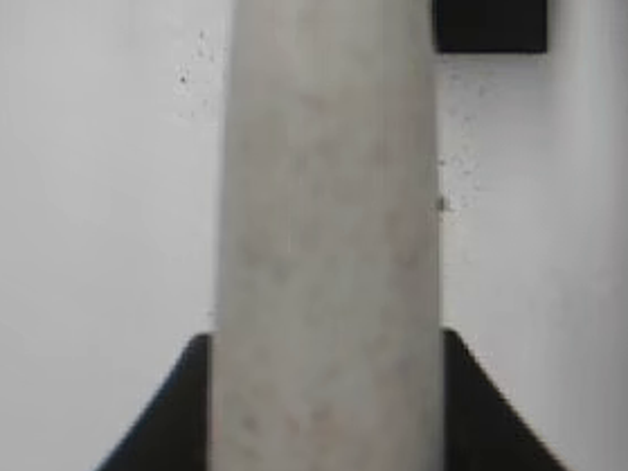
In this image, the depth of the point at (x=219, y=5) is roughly 30 centimeters.
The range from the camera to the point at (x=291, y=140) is 8 centimeters.
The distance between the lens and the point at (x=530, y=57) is 29 centimeters.
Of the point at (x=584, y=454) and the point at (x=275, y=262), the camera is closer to the point at (x=275, y=262).
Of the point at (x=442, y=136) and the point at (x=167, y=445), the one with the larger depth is the point at (x=442, y=136).
